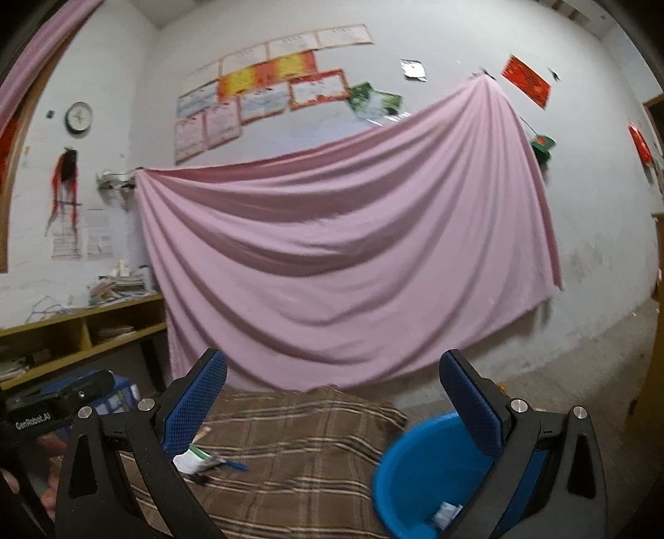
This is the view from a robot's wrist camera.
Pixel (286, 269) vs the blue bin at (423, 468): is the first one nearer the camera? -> Nope.
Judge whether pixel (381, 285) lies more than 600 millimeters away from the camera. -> Yep.
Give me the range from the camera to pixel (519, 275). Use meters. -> Approximately 0.855 meters.
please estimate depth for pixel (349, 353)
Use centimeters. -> Approximately 92.5 centimeters.
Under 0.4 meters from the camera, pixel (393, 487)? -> Yep.
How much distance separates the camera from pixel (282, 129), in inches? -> Approximately 39.4 inches.
